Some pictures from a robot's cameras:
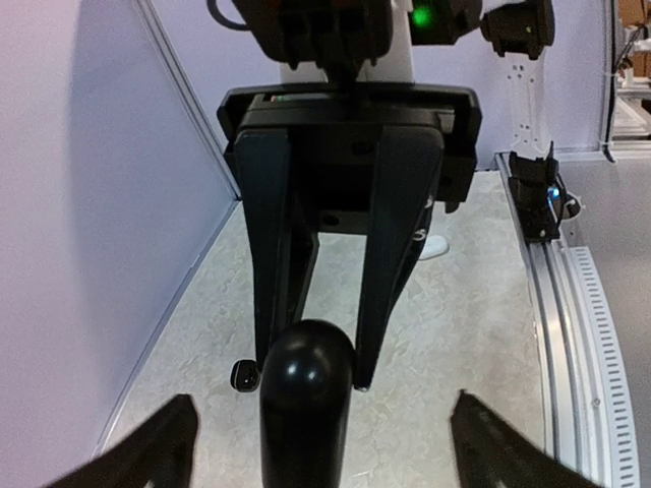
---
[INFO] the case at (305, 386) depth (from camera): 8.2 centimeters.
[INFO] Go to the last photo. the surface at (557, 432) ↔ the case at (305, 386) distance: 42.1 centimeters.
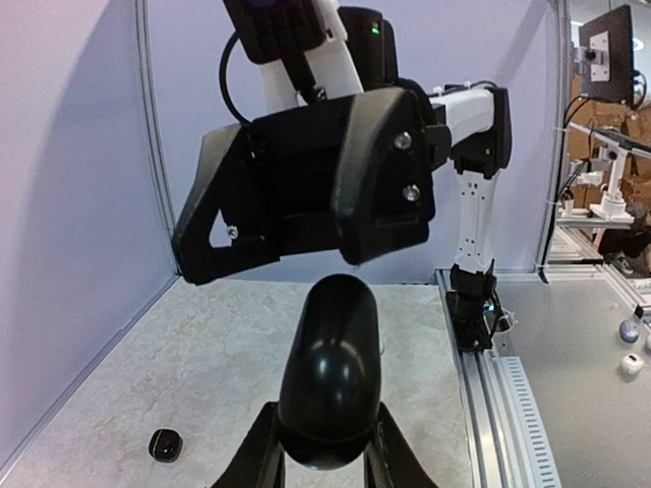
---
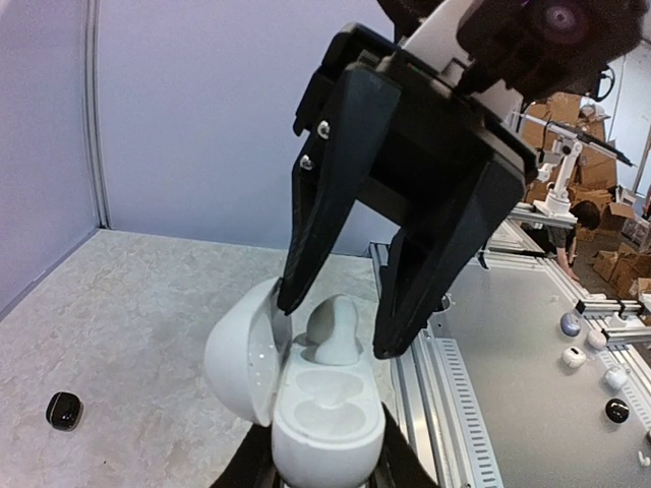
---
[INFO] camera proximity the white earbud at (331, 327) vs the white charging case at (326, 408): The white charging case.
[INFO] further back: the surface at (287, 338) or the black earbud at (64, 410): The black earbud at (64, 410).
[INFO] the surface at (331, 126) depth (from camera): 10.3 centimeters.
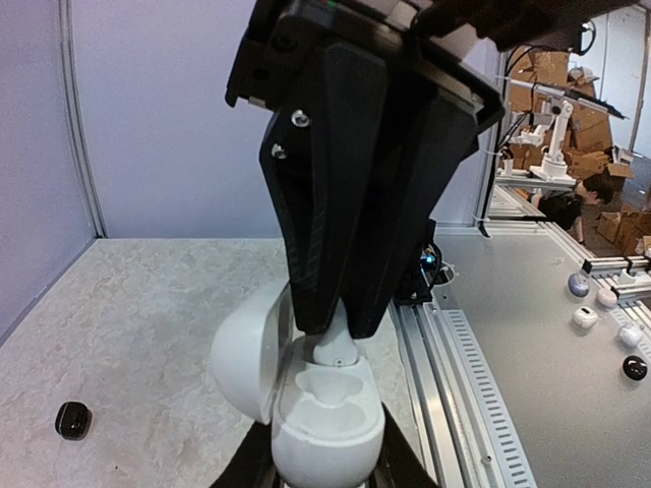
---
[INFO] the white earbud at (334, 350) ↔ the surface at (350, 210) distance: 3.8 centimeters.
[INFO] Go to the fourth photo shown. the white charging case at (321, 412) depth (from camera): 6.6 centimeters.
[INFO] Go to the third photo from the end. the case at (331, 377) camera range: 8.1 centimeters.
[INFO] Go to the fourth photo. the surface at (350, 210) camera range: 8.8 centimeters.
